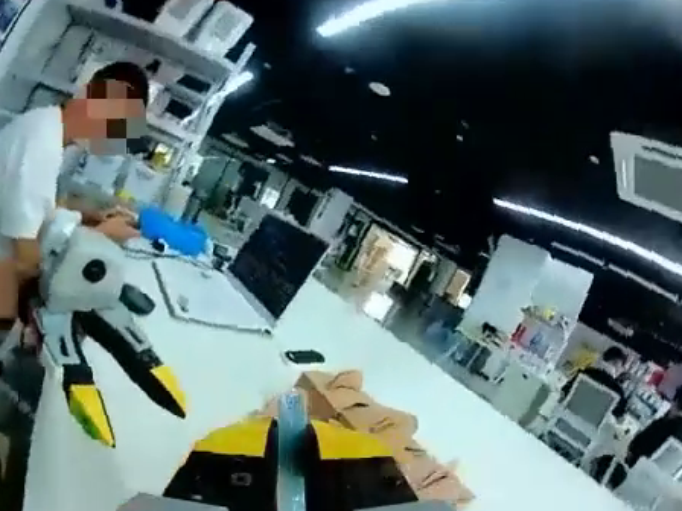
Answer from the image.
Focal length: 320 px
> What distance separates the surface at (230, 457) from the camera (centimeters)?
About 7.1 cm.
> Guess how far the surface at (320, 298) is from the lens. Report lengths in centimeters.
About 141.9 cm.
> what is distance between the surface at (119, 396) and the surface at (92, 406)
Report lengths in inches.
About 7.5 in.
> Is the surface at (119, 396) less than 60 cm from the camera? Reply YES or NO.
YES.
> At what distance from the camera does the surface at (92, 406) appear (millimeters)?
About 147 mm.
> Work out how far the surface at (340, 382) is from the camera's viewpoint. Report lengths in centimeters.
About 43.7 cm.
